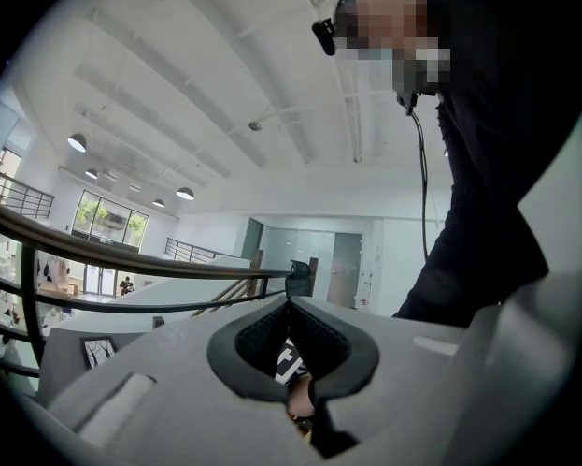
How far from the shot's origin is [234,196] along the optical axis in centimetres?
387.5

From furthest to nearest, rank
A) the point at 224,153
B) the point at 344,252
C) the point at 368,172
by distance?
the point at 344,252 > the point at 224,153 > the point at 368,172

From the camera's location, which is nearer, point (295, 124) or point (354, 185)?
point (295, 124)

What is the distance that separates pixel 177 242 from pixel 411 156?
7641 millimetres

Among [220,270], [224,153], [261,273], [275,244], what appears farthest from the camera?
[275,244]

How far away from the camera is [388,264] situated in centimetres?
213.1

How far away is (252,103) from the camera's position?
1952mm

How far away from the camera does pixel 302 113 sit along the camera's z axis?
205.3 cm

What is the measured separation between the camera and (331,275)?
13.605ft

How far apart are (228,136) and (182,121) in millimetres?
1195

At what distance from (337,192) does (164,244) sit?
644.5cm

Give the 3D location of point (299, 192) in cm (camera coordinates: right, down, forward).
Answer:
(19.2, -93.4, 315.1)

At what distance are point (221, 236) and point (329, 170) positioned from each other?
349.0 cm

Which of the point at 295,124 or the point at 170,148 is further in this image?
the point at 170,148

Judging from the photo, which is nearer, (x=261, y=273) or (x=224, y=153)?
(x=261, y=273)

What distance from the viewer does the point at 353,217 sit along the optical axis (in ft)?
8.64

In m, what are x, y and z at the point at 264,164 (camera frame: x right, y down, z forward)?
(-0.729, -1.913, 3.650)

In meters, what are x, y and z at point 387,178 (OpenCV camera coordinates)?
(1.986, -1.122, 2.466)

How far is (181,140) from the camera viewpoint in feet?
8.62

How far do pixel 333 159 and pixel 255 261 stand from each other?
300.3 cm

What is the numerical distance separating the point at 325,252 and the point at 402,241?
2462 mm

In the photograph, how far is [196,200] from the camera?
4.63 m

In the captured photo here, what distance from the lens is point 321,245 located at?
14.687 ft
